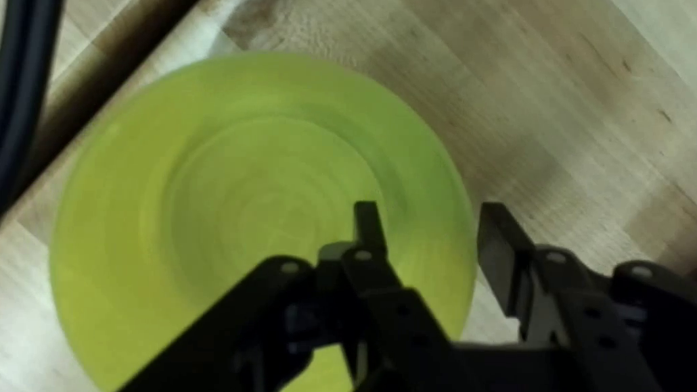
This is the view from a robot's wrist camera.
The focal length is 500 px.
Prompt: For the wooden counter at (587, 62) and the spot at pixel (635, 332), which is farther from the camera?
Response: The wooden counter at (587, 62).

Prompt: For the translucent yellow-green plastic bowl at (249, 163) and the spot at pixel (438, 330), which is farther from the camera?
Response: The translucent yellow-green plastic bowl at (249, 163).

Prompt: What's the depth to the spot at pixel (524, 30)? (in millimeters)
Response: Approx. 181 millimeters.

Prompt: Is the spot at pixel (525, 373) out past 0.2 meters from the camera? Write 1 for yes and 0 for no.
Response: 0

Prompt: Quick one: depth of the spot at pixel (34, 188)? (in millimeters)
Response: Approx. 190 millimeters.

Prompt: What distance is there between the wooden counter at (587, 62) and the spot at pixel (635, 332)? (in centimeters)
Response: Approx. 10.7 centimeters.

